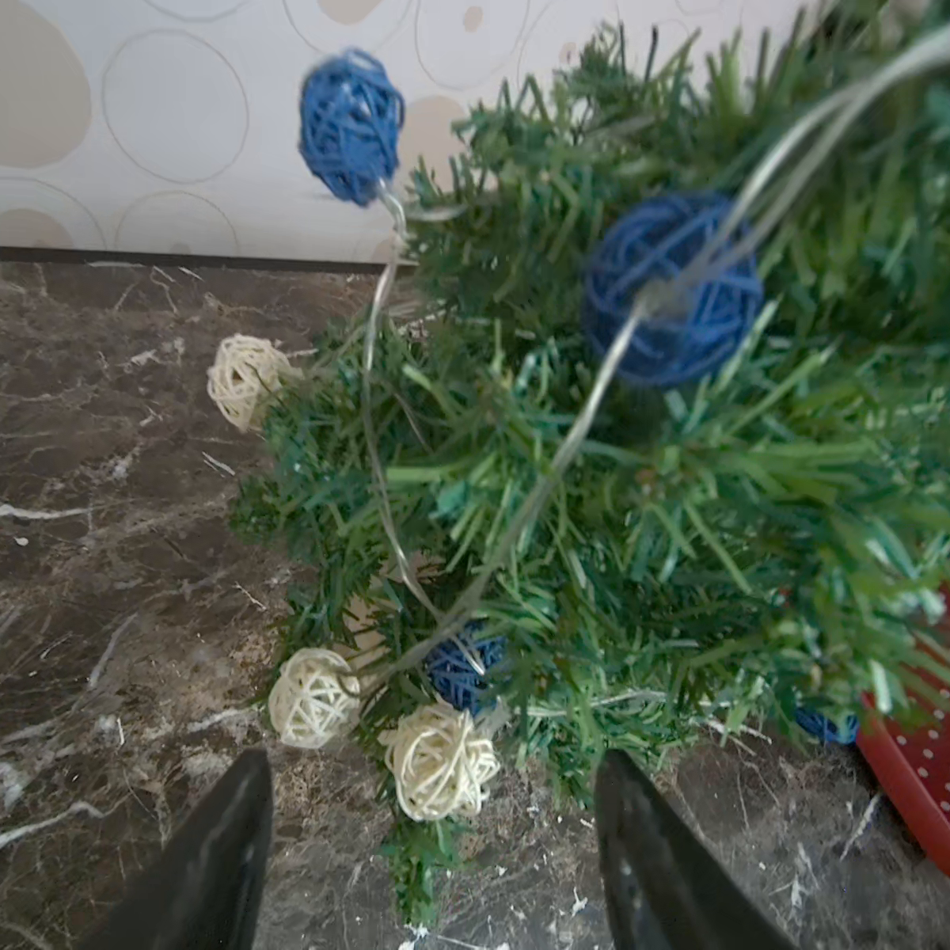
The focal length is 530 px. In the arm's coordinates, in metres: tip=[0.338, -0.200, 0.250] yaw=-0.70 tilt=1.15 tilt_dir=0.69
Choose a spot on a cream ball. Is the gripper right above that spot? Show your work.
Cream ball: at (440, 768)
Where the gripper would land: (262, 856)
Gap right in the image ≈ 0.023 m
Gap up in the image ≈ 0.012 m
Image right, in the arm's axes = (cos(yaw), sin(yaw)) = (cos(-0.70), sin(-0.70)) = (0.765, -0.644)
Image up, in the arm's axes = (-sin(yaw), cos(yaw)) = (0.644, 0.765)
Move = gap right × image right + gap up × image up = 0.023 × (0.765, -0.644) + 0.012 × (0.644, 0.765) = (0.025, -0.006) m
New position = tip + move = (0.338, -0.200) + (0.025, -0.006) = (0.363, -0.206) m
Length of the move = √(0.025² + (-0.006)²) = 0.026 m
Lined up (within 0.02 m)? 0.026 ≥ 0.02, so no
